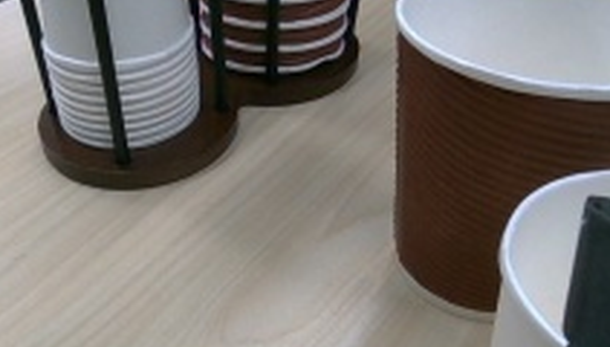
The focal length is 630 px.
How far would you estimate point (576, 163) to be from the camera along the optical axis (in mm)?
189

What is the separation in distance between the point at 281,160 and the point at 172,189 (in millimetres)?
58

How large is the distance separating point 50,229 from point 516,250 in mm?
197

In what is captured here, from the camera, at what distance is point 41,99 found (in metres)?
0.353

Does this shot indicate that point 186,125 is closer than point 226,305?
No

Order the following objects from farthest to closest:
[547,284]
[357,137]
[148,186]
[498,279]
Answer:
1. [357,137]
2. [148,186]
3. [498,279]
4. [547,284]

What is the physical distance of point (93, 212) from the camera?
0.920 feet

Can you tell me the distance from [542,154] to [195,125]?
0.585 ft

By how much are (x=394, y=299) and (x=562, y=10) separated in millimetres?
121

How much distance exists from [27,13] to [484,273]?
230 millimetres

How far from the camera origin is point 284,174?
308 millimetres

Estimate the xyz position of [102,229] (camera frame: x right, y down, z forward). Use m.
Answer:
(-0.091, 0.025, 0.272)

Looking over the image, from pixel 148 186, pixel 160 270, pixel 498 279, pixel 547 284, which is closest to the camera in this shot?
pixel 547 284

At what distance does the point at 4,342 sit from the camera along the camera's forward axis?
22.3cm

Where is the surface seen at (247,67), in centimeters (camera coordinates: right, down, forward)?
(-3.3, -5.9, 35.1)

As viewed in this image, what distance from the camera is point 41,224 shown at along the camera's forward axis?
0.273 m

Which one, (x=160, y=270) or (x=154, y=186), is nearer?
(x=160, y=270)

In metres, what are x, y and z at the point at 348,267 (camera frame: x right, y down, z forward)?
(0.017, 0.039, 0.264)

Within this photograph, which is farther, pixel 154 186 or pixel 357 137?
pixel 357 137

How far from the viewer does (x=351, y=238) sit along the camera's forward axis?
0.277 m

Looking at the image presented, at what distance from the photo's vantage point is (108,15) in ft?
0.848

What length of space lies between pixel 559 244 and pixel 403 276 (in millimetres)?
89

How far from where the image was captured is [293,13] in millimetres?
332
